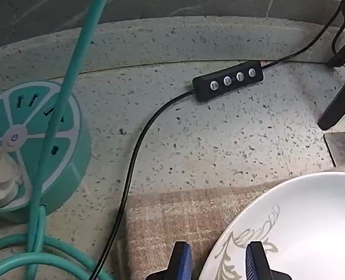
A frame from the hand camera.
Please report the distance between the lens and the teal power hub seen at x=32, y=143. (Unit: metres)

Roughly 0.193 metres

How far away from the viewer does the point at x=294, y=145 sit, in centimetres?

Roughly 22.7 centimetres

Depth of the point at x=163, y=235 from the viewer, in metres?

Roughly 0.155 metres

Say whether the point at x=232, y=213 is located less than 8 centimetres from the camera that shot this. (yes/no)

No

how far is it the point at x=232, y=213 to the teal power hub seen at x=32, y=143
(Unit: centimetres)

Roughly 15.1 centimetres

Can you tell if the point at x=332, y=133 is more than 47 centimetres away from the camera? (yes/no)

No

